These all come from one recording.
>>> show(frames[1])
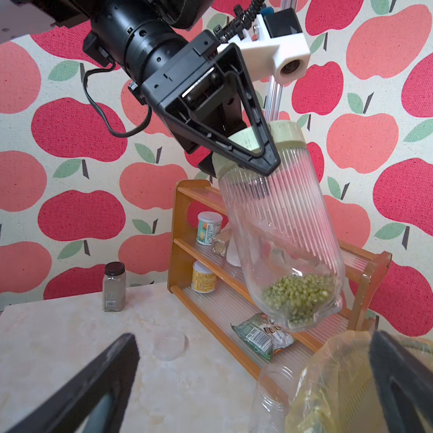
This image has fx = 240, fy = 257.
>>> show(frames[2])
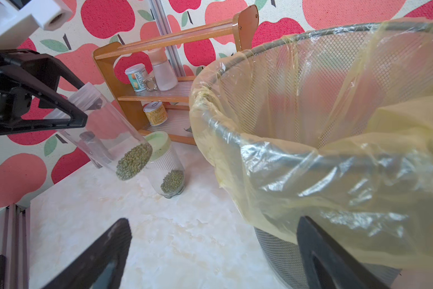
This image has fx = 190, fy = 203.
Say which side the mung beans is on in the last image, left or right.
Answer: left
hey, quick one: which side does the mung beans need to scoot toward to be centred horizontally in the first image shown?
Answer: left
